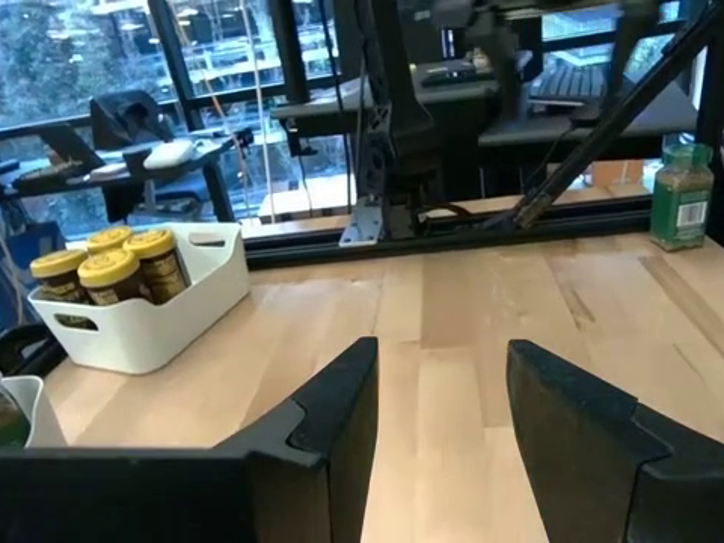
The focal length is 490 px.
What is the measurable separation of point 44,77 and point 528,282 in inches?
146.90

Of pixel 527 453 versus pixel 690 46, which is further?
pixel 690 46

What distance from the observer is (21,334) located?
1.733 ft

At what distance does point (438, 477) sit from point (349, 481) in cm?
26.2

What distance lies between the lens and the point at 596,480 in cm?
6.6

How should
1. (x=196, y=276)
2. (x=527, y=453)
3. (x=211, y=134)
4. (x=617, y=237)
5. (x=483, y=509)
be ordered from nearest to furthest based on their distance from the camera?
(x=527, y=453) < (x=483, y=509) < (x=617, y=237) < (x=196, y=276) < (x=211, y=134)

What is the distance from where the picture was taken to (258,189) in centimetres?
338.4

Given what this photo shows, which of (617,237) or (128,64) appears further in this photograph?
(128,64)

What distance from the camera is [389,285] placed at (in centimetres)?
55.0

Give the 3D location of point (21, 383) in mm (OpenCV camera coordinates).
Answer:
(-222, 74, 328)

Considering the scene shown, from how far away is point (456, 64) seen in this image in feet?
3.80

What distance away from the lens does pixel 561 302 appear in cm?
46.2

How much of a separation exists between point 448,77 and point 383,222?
1.756 feet

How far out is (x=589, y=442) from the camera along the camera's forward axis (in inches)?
2.64

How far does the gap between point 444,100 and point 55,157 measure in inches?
79.62

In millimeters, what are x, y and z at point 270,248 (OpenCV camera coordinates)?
(-128, -33, 696)

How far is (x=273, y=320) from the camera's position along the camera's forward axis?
526mm

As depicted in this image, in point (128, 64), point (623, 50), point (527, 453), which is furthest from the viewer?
point (128, 64)

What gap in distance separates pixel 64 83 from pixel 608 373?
12.490 ft

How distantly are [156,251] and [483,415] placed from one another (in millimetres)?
340

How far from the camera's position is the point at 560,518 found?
77mm

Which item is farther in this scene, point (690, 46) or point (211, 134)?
point (211, 134)

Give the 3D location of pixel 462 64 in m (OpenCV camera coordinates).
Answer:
(0.237, -0.489, 1.143)
